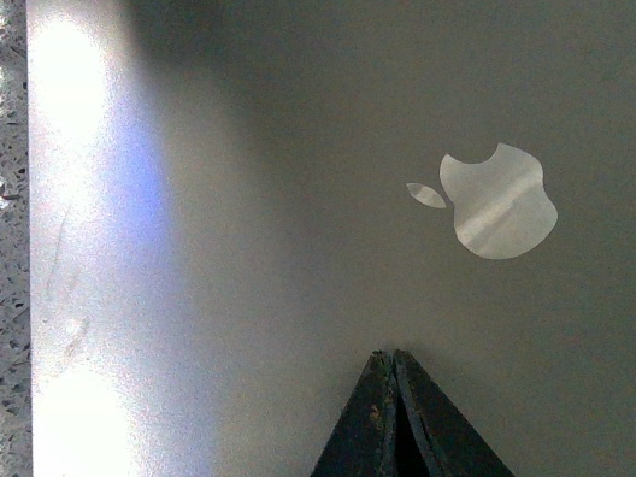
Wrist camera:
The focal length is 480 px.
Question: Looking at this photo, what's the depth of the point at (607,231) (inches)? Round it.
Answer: 5 in.

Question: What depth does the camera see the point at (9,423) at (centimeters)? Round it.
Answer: 10 cm.

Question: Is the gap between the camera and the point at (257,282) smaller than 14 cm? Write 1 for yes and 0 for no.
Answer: 1

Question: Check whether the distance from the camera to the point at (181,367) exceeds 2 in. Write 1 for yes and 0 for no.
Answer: 1

